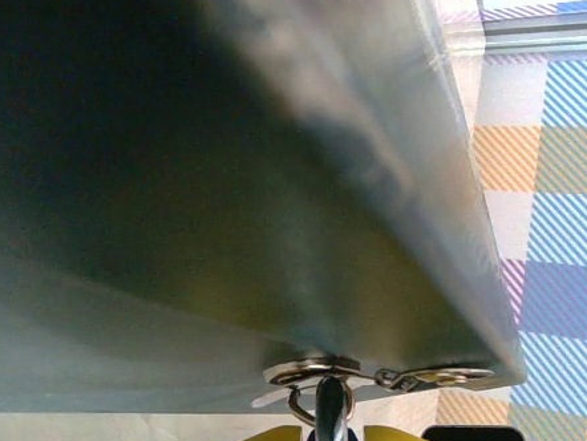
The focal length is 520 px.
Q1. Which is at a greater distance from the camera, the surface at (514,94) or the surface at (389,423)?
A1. surface at (514,94)

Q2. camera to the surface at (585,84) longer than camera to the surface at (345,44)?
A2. yes

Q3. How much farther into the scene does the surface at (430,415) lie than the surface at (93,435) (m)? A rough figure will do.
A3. 0.40

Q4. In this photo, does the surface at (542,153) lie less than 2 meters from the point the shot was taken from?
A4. yes

